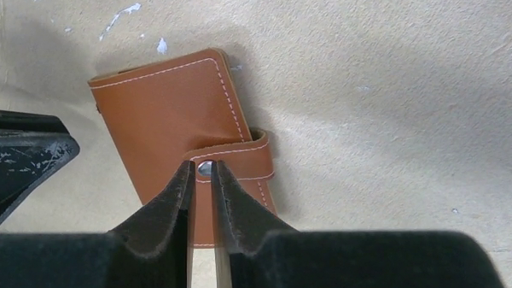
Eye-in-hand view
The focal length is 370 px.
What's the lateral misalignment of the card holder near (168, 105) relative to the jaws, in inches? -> 0.6 inches to the left
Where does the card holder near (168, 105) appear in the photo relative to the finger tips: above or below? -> above
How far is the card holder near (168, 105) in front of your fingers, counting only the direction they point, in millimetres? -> 34 millimetres
